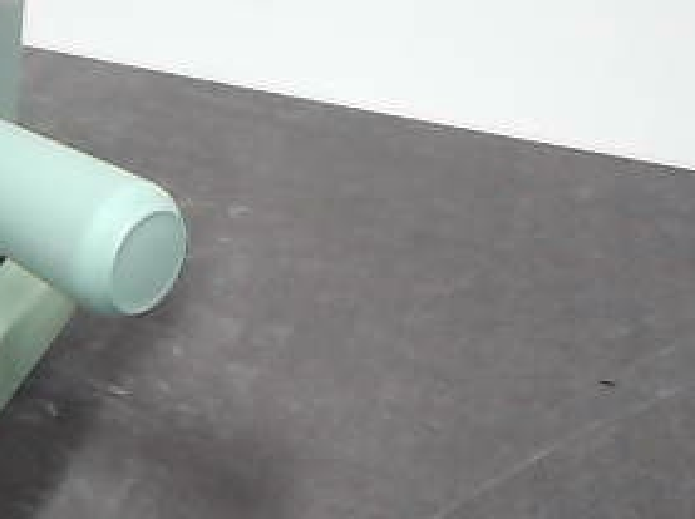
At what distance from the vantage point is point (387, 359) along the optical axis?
45.2cm

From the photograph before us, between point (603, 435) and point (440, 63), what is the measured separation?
1.159 feet

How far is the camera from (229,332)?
0.45m

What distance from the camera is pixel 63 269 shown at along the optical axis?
0.24 meters

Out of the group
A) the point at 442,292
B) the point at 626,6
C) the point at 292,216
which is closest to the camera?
the point at 442,292

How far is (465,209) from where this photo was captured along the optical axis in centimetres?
61.4

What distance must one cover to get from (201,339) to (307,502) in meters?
0.10

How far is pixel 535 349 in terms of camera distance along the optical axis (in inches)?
18.98

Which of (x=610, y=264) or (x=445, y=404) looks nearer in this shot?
(x=445, y=404)

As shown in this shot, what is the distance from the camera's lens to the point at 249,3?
2.391 feet

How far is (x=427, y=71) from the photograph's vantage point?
73.2 centimetres

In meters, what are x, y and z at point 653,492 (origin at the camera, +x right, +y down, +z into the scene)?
(0.104, 0.080, 0.401)

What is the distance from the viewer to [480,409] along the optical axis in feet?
1.41

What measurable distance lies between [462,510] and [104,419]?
0.403 feet

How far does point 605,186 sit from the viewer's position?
27.04 inches

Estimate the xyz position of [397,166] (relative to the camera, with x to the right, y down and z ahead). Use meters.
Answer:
(0.028, -0.052, 0.658)

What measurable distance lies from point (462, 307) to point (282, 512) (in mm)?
183

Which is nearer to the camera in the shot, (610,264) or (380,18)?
(610,264)

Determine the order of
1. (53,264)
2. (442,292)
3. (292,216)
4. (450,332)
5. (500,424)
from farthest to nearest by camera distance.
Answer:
(292,216), (442,292), (450,332), (500,424), (53,264)

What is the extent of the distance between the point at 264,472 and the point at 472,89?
0.42m

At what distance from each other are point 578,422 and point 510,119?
33.6 cm

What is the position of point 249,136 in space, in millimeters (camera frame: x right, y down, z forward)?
(-57, -71, 661)

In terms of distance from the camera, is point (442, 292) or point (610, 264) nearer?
point (442, 292)
